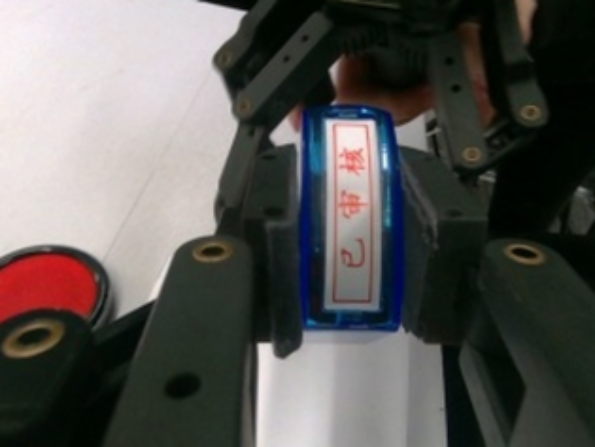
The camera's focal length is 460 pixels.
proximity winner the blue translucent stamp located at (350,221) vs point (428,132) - the blue translucent stamp located at (350,221)
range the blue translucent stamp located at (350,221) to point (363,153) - 0.013 m
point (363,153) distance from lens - 0.087 m
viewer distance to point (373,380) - 0.242 m
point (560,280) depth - 0.068 m
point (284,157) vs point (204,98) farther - point (204,98)
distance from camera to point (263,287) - 0.084 m
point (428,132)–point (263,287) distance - 0.355 m
